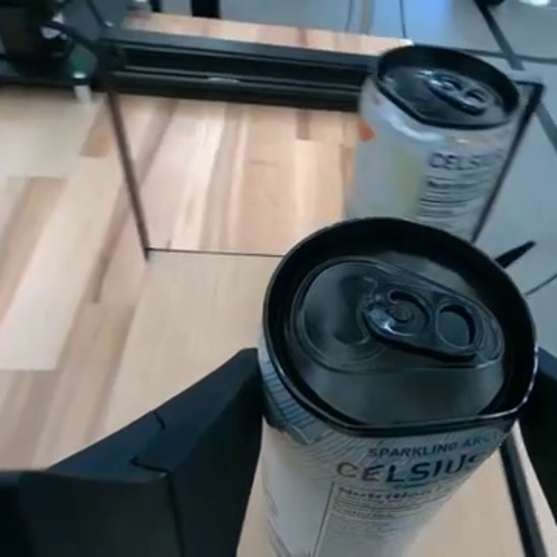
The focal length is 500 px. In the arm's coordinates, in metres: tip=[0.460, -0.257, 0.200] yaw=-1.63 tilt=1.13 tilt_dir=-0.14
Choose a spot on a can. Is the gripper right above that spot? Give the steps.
Can: pixel (396, 372)
Going straight down, the gripper lands at: (398, 367)
Gap right in the image ≈ -0.003 m
Gap up in the image ≈ -0.008 m
Image right, in the arm's axes = (cos(yaw), sin(yaw)) = (cos(-1.63), sin(-1.63)) = (-0.059, -0.998)
Image up, in the arm's axes = (-sin(yaw), cos(yaw)) = (0.998, -0.059)
Move = gap right × image right + gap up × image up = -0.003 × (-0.059, -0.998) + (-0.008) × (0.998, -0.059) = (-0.008, 0.003) m
New position = tip + move = (0.460, -0.257) + (-0.008, 0.003) = (0.452, -0.254) m
Length of the move = √((-0.008)² + 0.003²) = 0.009 m
Lined up (within 0.02 m)? 0.009 < 0.02, so yes
